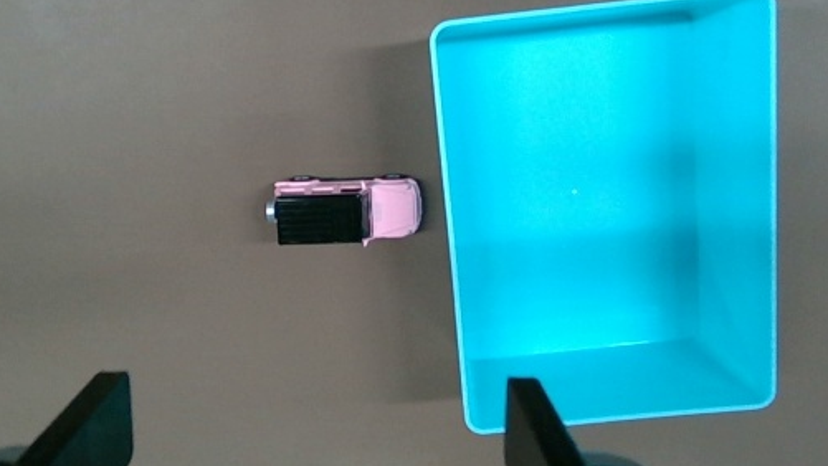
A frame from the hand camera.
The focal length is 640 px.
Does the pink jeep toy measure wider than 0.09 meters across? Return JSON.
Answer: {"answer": false}
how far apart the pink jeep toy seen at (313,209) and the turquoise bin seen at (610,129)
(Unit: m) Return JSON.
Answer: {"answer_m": 0.267}
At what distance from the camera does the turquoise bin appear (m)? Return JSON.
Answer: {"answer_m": 0.556}
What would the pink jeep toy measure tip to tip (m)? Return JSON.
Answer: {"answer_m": 0.132}
